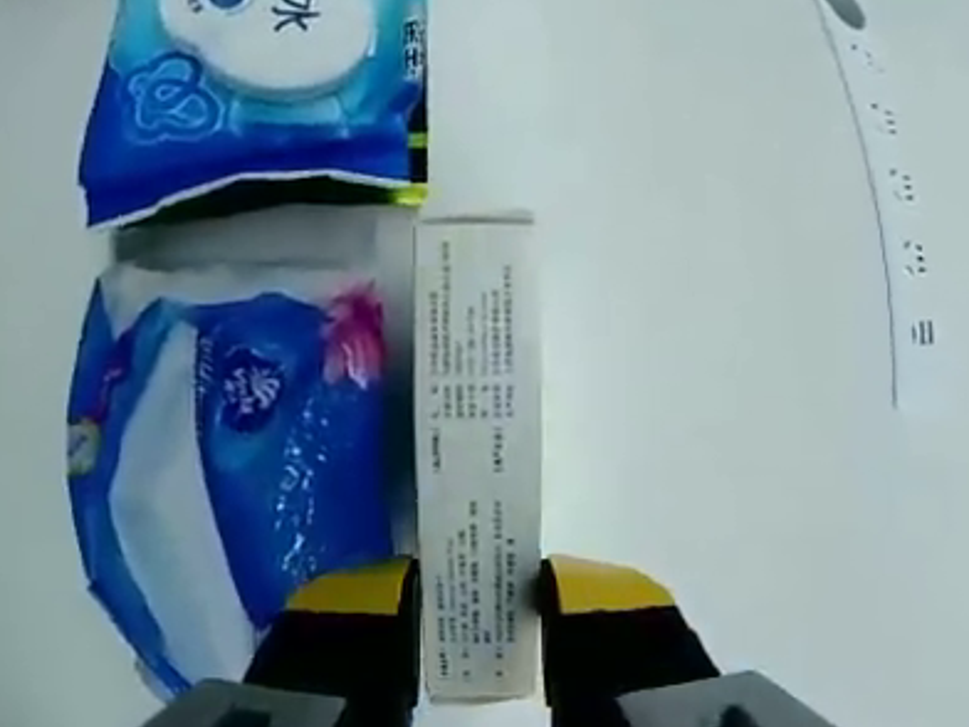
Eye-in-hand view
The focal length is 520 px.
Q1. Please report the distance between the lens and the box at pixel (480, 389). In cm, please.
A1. 11.3

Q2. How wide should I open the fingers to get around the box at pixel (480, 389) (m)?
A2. 0.027

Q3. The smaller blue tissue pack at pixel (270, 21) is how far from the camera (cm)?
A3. 12.8

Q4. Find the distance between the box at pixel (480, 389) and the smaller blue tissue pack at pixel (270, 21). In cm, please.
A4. 12.5

